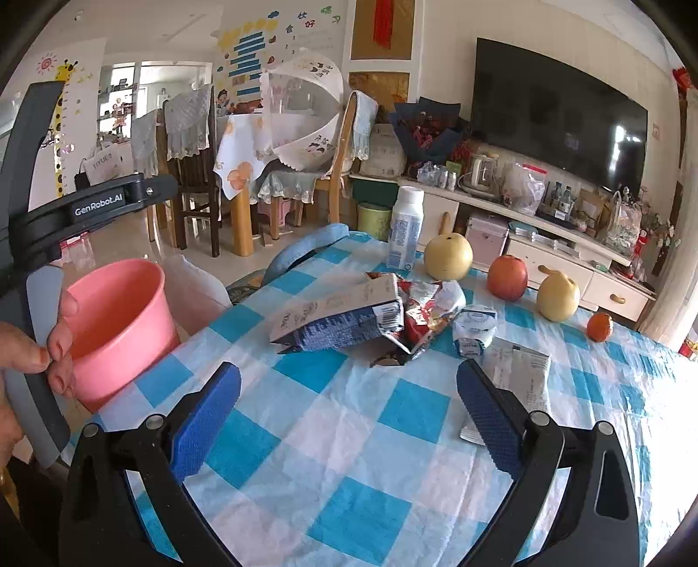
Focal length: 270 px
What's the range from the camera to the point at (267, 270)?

Roughly 43.8 cm.

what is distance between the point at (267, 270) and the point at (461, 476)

Roughly 40.1 cm.

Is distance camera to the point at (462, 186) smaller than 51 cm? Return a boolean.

False

